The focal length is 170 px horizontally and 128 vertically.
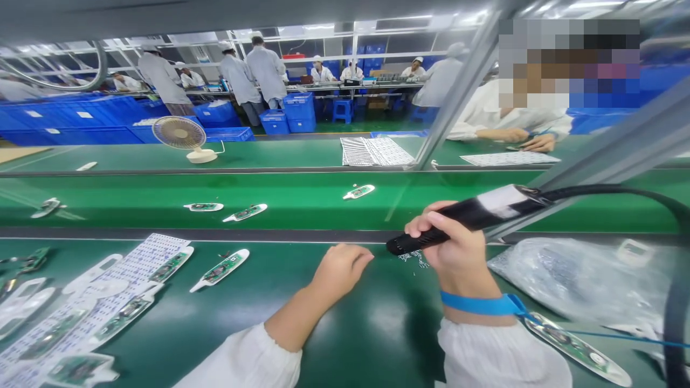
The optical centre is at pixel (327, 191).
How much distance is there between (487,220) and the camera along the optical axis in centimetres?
18.6

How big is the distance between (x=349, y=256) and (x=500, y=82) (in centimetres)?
113.5

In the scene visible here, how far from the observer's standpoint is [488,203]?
17.0cm

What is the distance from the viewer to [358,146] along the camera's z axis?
78.1 centimetres

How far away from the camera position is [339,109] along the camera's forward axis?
10.933 feet

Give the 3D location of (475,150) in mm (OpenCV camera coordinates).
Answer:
(761, -283, 857)

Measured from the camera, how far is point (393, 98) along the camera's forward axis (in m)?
4.08

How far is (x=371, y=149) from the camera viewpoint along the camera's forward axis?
2.469 feet

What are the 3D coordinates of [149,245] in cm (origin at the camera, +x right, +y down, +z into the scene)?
(-43.2, 17.2, 40.3)

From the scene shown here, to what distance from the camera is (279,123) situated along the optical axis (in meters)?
3.02

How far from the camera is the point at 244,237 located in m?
0.41

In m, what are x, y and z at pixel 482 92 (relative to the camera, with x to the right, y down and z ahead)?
(0.696, -0.592, 0.745)

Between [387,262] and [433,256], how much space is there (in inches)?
11.18

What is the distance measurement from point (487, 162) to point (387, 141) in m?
0.41

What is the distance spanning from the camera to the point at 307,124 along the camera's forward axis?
3.00 meters

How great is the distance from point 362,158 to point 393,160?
0.404 ft
